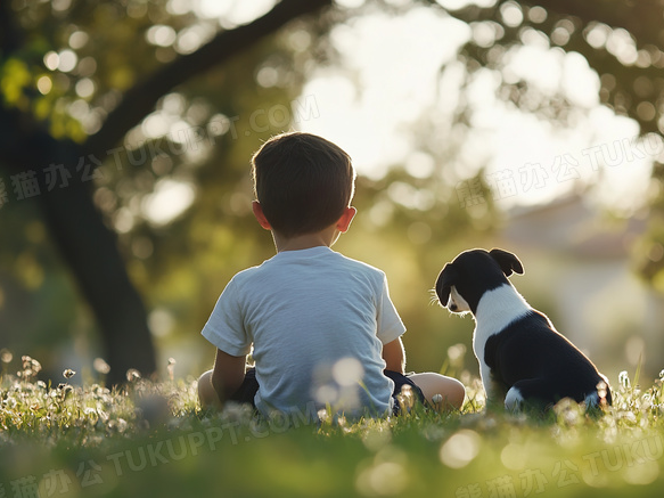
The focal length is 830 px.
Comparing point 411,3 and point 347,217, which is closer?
point 347,217

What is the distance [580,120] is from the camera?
1277 centimetres

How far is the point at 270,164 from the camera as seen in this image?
477 cm

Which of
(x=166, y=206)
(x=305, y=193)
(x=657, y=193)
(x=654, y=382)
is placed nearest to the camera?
(x=305, y=193)

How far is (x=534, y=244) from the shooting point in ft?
171

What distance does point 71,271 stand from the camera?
14.9 meters

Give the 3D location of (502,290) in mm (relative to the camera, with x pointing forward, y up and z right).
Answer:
(5454, -272, 1133)

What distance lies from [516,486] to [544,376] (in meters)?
2.36

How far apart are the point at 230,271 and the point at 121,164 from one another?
42.0 ft

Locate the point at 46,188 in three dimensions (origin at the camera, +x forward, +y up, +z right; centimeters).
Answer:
(1358, 97, -459)

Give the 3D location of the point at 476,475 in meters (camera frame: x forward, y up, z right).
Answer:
(2.34, -0.64, 0.41)

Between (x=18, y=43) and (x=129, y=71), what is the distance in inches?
126

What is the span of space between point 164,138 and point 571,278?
3121 cm

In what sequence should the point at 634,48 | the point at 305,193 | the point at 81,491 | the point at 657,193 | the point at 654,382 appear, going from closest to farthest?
the point at 81,491, the point at 305,193, the point at 654,382, the point at 634,48, the point at 657,193

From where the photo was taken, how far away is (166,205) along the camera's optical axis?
2089cm

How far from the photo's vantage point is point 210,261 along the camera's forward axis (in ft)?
70.2

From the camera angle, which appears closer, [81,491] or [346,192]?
[81,491]

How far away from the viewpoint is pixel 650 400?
5.09 metres

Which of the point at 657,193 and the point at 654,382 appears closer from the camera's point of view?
the point at 654,382

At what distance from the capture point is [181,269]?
21.2 metres

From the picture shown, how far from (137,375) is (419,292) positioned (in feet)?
79.8

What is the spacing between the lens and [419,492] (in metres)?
2.19

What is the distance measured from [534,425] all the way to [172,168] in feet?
56.4
